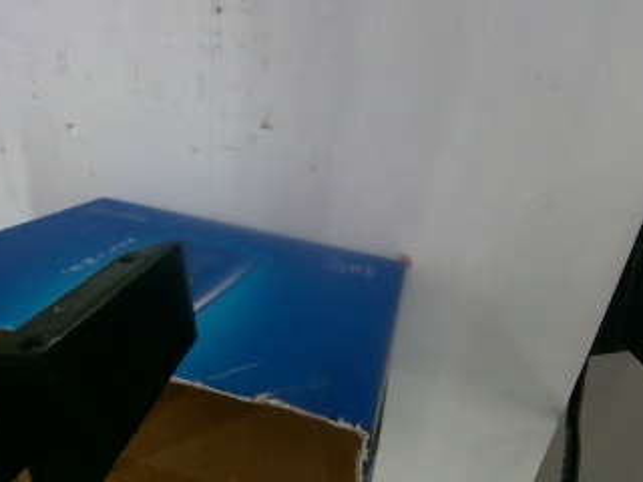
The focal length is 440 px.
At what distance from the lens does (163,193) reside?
0.343m

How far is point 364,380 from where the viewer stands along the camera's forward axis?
194mm

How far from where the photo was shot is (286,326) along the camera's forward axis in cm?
22.5

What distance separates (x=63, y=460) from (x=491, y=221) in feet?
0.894

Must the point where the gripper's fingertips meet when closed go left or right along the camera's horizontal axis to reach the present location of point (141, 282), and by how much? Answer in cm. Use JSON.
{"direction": "left", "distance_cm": 5.3}

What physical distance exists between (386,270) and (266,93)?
0.144 m

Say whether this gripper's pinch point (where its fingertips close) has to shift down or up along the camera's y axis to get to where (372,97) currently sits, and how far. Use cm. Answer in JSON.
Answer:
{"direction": "up", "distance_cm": 10.0}

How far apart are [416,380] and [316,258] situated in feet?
0.452

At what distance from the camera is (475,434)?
0.353 metres

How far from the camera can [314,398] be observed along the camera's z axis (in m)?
0.180

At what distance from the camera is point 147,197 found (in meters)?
0.348

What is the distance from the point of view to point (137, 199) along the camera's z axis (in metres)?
0.351

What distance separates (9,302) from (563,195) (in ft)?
1.027

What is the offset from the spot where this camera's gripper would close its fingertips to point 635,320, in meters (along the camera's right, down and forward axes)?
(0.045, 0.009, -0.028)

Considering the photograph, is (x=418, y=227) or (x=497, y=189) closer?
(x=497, y=189)

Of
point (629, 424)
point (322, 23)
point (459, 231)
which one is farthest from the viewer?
point (629, 424)

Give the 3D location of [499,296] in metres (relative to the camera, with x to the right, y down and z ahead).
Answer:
(0.128, 0.040, 0.304)

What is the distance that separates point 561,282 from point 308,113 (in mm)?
209

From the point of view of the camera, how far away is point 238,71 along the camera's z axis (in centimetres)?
29.5

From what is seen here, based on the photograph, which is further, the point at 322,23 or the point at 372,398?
the point at 322,23

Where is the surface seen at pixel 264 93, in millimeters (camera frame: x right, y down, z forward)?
(-38, -99, 295)

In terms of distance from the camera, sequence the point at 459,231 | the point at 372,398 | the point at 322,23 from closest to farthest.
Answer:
the point at 372,398 < the point at 322,23 < the point at 459,231

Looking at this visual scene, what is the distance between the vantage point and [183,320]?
97mm

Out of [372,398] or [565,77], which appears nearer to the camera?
[372,398]

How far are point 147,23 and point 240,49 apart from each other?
6.5 cm

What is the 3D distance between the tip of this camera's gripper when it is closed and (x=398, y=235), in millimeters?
199

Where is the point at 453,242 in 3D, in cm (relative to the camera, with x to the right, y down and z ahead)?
(9.2, 0.1, 29.9)
